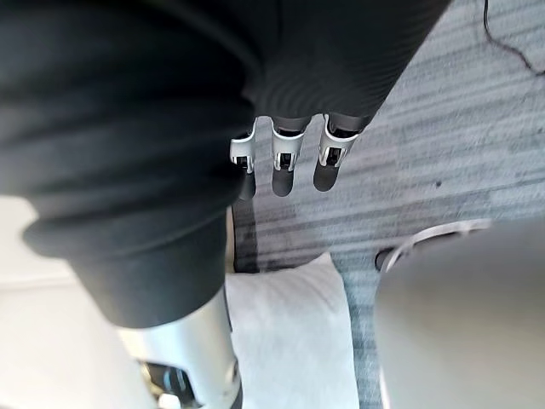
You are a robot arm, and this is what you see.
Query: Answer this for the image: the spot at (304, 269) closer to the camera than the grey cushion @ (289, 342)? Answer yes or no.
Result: No
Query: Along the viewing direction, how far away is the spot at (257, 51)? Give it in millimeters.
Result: Approx. 58 millimeters
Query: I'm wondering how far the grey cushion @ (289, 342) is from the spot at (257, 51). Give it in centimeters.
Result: Approx. 42.5 centimeters
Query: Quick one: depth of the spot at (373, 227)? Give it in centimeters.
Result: Approx. 55.6 centimeters
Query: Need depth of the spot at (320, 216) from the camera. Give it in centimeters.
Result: Approx. 60.2 centimeters
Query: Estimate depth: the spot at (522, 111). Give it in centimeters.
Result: Approx. 47.3 centimeters
